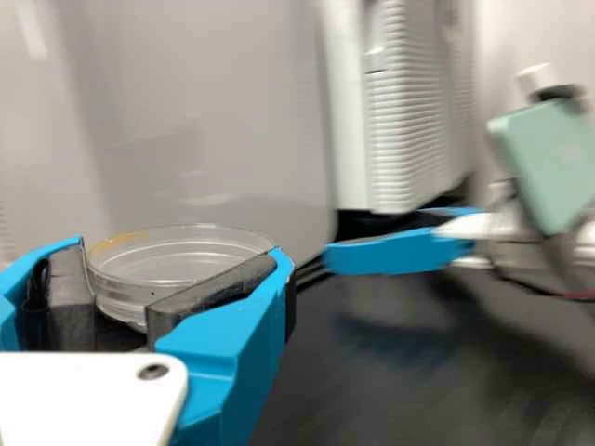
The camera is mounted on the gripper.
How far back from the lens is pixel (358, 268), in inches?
13.2
